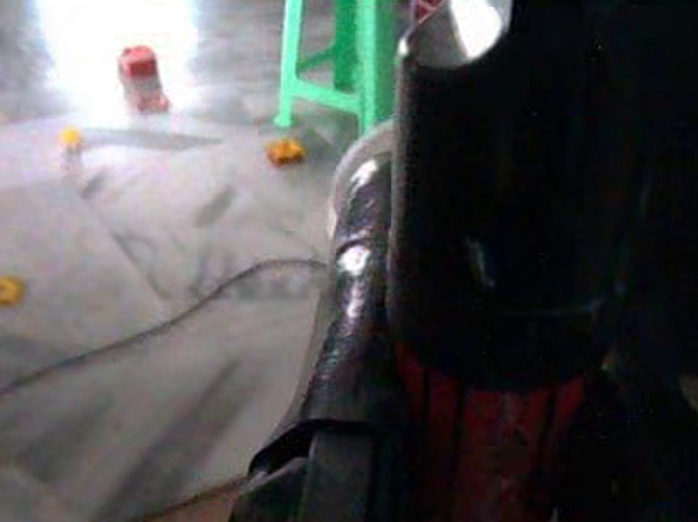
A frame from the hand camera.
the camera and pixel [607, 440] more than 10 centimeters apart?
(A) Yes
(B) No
(B) No
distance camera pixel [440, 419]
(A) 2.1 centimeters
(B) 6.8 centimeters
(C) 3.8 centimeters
(B) 6.8 centimeters
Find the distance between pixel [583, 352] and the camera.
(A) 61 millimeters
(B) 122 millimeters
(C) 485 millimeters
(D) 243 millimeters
(A) 61 millimeters
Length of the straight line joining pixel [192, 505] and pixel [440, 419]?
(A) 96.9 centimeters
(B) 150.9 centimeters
(A) 96.9 centimeters
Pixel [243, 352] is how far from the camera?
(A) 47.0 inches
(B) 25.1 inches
(A) 47.0 inches
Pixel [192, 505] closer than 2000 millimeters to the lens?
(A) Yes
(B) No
(A) Yes
